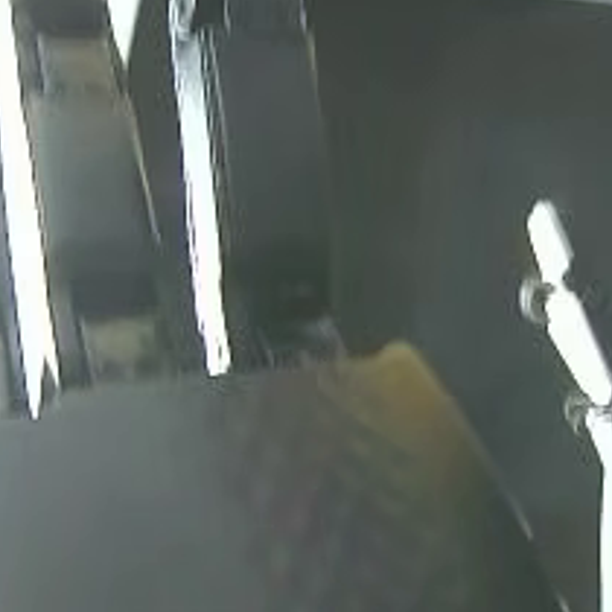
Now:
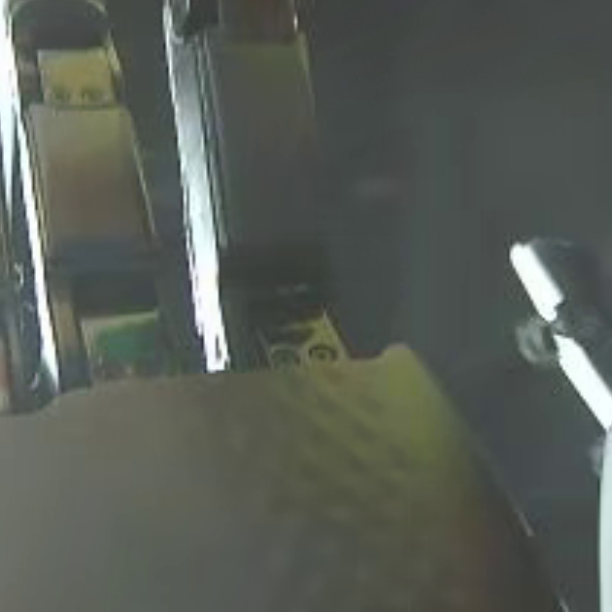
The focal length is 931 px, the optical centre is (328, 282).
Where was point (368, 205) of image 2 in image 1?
[397, 224]
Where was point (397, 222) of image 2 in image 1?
[422, 242]
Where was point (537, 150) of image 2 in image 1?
[551, 190]
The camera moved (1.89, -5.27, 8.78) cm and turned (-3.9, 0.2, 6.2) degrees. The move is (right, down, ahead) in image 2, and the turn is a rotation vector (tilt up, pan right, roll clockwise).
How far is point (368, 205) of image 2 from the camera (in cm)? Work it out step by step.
In image 1: (397, 224)
Lens distortion: small
With the camera's turn undone = (397, 224) rotated by (3.9, -0.2, -6.2) degrees = (384, 153)
Disparity in y = 153 - 205 = -52 px
Pixels from centre = 153 - 282 = -129 px
Depth = (focal length * move down - pixels from centre * move ahead) / disparity = (931 * (-5.27) - (-129) * 8.78) / (-52) = (-4906.37 - (-1132.62)) / (-52) = -3773.75 / (-52) = 72.6 cm
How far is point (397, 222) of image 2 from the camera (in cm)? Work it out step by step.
In image 1: (422, 242)
Lens distortion: small
With the camera's turn undone = (422, 242) rotated by (3.9, -0.2, -6.2) degrees = (411, 169)
Disparity in y = 169 - 222 = -53 px
Pixels from centre = 169 - 282 = -113 px
Depth = (focal length * move down - pixels from centre * move ahead) / disparity = (931 * (-5.27) - (-113) * 8.78) / (-53) = (-4906.37 - (-992.14)) / (-53) = -3914.23 / (-53) = 73.9 cm
